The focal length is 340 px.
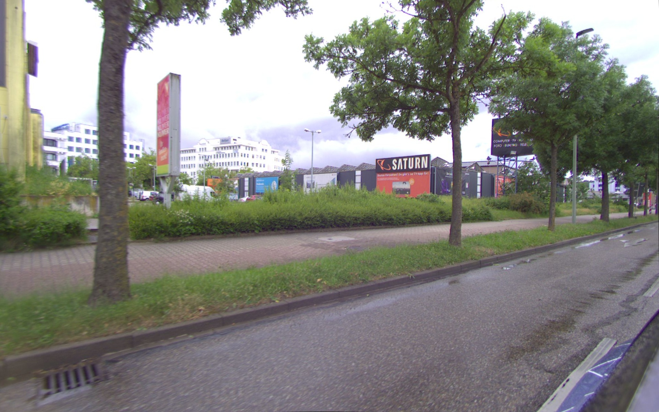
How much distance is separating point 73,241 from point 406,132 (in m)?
10.9

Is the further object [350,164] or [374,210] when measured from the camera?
[350,164]

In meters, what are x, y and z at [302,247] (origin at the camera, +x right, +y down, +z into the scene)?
(-0.63, 1.25, 9.76)

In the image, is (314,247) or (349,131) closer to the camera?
(314,247)

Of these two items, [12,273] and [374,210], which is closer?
[12,273]

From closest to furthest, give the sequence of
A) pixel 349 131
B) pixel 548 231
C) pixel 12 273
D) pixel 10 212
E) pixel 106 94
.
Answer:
1. pixel 106 94
2. pixel 12 273
3. pixel 10 212
4. pixel 349 131
5. pixel 548 231

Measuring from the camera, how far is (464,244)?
959 cm

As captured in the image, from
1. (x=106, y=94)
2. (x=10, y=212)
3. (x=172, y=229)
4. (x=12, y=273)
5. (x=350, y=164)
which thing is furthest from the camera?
(x=350, y=164)

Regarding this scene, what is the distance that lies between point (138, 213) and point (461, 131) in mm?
10683

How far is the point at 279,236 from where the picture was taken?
11571 millimetres

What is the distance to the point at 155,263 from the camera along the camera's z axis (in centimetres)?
704

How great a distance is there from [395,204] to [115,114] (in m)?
15.3

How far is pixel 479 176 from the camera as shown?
147 feet

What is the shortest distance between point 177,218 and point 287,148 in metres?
14.6

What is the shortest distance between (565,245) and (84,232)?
16.9 meters

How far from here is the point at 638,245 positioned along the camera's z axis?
12545 mm

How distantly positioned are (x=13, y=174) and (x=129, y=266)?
4.76 metres

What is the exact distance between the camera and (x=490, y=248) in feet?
32.8

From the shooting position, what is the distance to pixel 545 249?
11548mm

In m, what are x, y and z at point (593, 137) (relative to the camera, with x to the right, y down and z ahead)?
(16.79, -3.91, 21.30)

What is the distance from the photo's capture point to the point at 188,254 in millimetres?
8097

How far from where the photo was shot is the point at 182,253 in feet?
27.0

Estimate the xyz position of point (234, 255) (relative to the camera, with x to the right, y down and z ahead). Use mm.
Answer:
(-2183, 1236, 8242)
